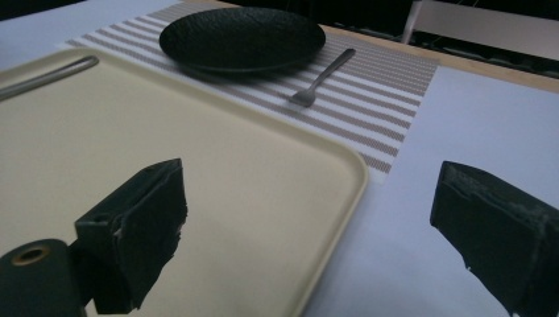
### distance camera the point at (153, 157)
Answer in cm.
22.9 cm

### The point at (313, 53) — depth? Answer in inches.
12.9 in

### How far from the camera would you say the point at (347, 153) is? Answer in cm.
22.4 cm

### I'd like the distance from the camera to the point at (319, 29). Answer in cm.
37.9 cm

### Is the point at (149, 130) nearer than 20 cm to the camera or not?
no

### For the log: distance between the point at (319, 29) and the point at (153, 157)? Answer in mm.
274 mm

